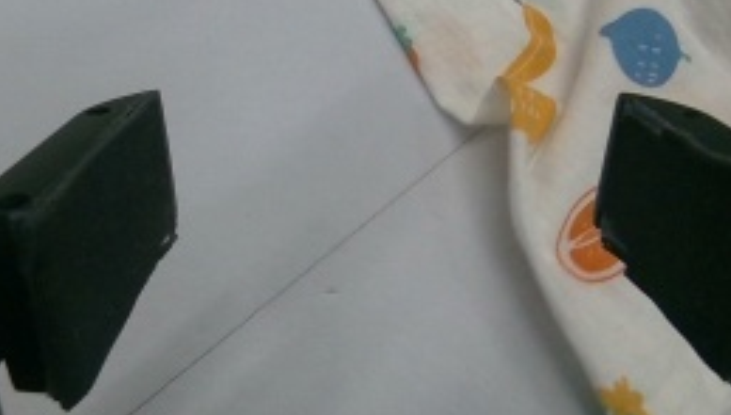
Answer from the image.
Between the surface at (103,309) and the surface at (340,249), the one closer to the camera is the surface at (103,309).
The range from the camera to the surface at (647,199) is 9.8 cm.
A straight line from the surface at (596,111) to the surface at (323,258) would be 11.3 cm long.
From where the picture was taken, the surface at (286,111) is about 17.9 cm away.
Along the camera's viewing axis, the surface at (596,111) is 21.2 cm out.
